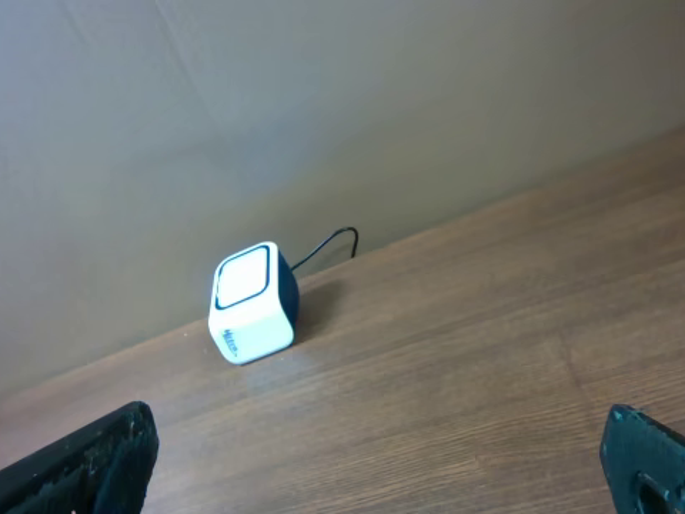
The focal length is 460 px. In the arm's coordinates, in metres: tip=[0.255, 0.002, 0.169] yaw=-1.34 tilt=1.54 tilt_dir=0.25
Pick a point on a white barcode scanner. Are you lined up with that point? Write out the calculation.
White barcode scanner: pixel (256, 286)
Going straight down, the gripper lands: below the picture
Gap right in the picture ≈ -0.209 m
Gap up in the picture ≈ 0.378 m
Picture right, in the arm's axes = (cos(yaw), sin(yaw)) = (cos(-1.34), sin(-1.34)) = (0.229, -0.973)
Picture up, in the arm's axes = (-sin(yaw), cos(yaw)) = (0.973, 0.229)
Move = gap right × picture right + gap up × picture up = -0.209 × (0.229, -0.973) + 0.378 × (0.973, 0.229) = (0.320, 0.290) m
Goal = tip + move = (0.255, 0.002) + (0.320, 0.290) = (0.575, 0.292) m
Distance to move = √(0.320² + 0.290²) = 0.432 m
Lined up (within 0.02 m)? 0.432 ≥ 0.02, so no
